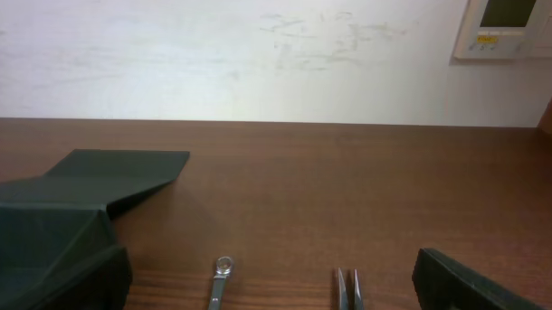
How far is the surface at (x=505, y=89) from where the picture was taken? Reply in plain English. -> 594 mm, roughly.
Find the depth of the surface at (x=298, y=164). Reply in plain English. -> 480 mm or so.
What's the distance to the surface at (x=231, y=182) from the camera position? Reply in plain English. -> 431 mm or so.
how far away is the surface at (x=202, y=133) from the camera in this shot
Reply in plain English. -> About 576 mm from the camera.
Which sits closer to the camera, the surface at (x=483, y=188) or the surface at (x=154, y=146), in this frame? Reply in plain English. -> The surface at (x=483, y=188).
